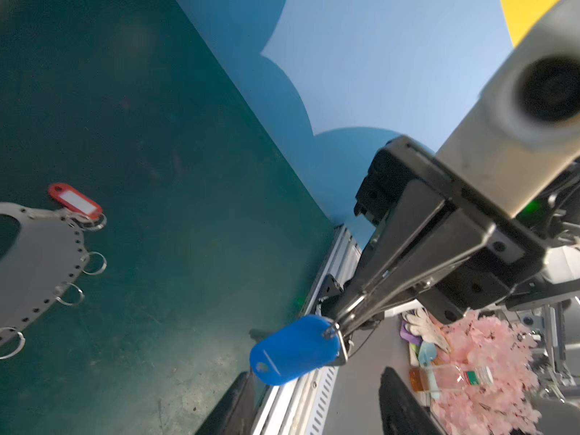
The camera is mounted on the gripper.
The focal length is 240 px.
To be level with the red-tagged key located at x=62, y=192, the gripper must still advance 202 mm.
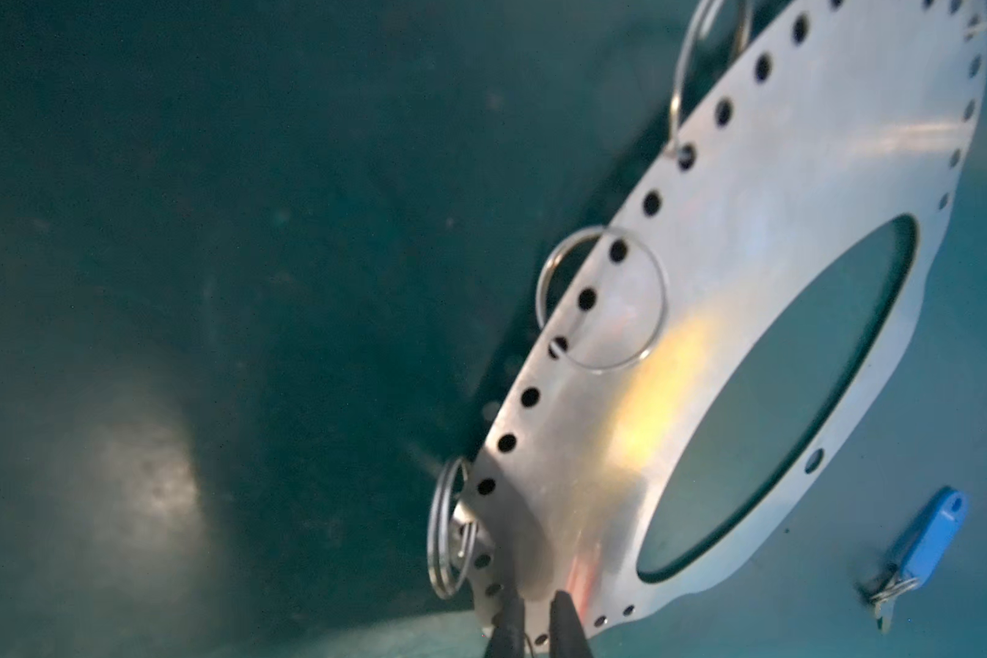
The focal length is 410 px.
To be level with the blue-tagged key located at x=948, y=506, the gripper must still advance 81 mm.
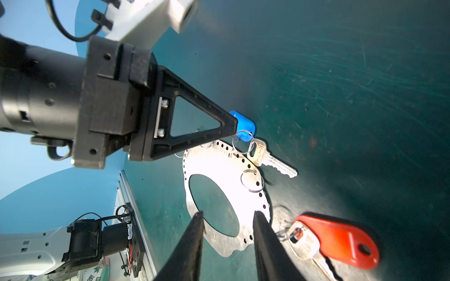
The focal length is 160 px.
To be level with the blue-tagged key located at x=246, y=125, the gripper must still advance 89 mm.
